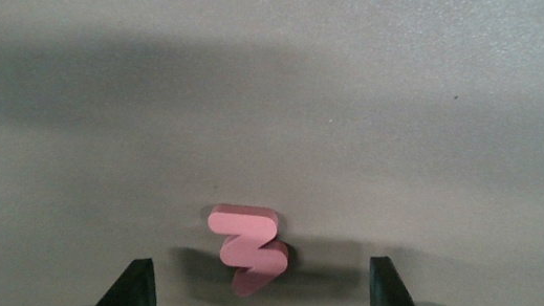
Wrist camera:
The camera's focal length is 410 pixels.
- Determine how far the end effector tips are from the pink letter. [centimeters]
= 2.4
